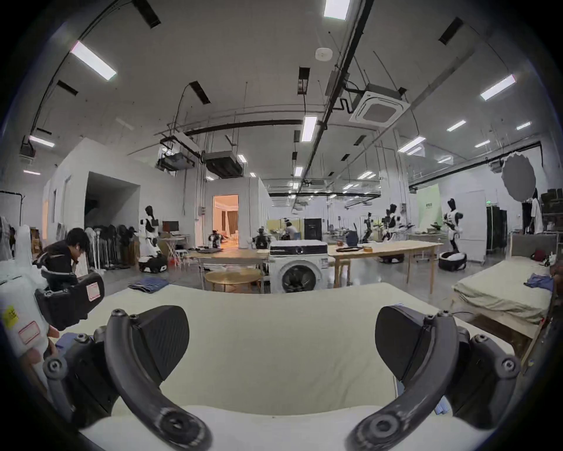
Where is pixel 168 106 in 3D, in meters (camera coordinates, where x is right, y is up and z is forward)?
(-4.022, 4.227, 4.012)

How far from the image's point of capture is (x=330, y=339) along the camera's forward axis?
565 mm

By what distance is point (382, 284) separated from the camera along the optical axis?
1077 millimetres

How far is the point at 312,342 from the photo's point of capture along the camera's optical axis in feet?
1.835

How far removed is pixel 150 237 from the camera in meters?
3.103

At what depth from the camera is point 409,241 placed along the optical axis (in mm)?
2248

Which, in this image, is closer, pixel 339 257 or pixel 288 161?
pixel 339 257

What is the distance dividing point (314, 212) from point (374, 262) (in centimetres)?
513.6

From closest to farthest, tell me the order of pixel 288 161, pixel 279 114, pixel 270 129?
1. pixel 279 114
2. pixel 270 129
3. pixel 288 161

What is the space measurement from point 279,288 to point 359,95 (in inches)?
140.12

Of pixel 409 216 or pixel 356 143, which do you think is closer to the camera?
pixel 409 216

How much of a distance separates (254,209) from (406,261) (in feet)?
18.537

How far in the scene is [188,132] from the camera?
379.3cm

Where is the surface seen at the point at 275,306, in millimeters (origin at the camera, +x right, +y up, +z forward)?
(-36, -479, 917)

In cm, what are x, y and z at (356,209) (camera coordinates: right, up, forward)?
(400.5, 86.5, 835.1)

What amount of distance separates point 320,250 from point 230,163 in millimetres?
5011

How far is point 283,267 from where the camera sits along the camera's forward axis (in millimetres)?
1619

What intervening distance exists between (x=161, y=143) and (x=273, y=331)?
573.6 centimetres

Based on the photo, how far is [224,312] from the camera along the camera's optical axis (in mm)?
816

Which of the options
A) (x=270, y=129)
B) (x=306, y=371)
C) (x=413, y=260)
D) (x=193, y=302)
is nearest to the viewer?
(x=306, y=371)

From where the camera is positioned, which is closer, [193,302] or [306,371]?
[306,371]

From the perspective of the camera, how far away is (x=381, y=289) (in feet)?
3.307

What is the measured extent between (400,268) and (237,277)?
11.838 feet
